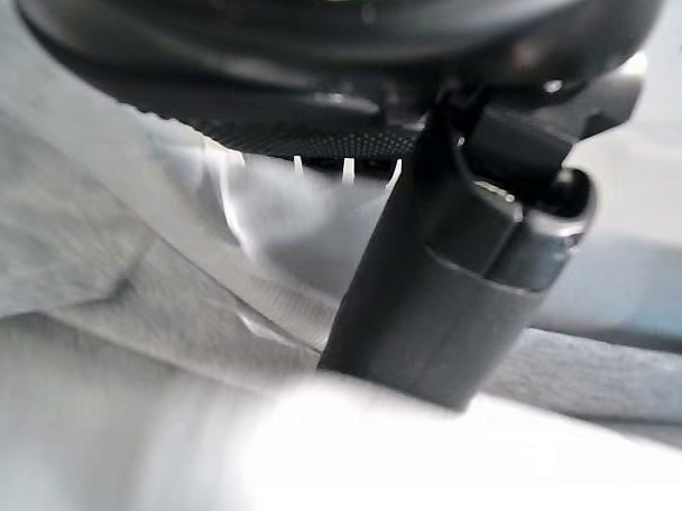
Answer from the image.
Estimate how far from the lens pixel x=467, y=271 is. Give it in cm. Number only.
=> 6.2
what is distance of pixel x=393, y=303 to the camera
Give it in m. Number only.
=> 0.073
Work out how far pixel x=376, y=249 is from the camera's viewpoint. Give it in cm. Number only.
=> 7.5
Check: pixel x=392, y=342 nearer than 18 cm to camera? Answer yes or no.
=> Yes
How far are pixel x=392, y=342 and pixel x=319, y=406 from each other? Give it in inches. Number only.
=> 1.8
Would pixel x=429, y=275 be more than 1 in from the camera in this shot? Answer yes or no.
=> Yes
